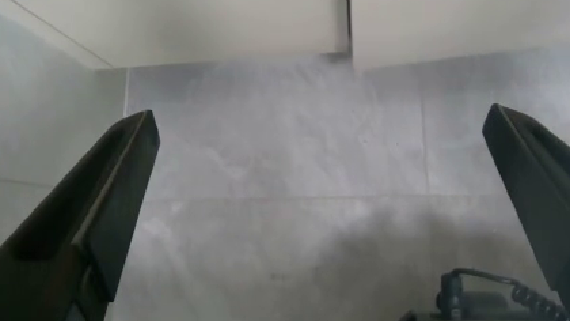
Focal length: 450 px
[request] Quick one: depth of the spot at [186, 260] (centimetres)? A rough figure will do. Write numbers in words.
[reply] Eighty centimetres.
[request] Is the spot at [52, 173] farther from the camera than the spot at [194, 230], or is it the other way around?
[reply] The spot at [194, 230].
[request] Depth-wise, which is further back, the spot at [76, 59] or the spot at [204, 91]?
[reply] The spot at [204, 91].
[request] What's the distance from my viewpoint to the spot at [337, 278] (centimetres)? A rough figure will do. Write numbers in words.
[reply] Seventy-six centimetres.
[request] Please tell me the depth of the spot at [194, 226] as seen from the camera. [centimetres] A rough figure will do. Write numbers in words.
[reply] Eighty-one centimetres.
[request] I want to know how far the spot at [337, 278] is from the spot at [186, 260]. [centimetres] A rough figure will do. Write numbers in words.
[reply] Twenty-seven centimetres.
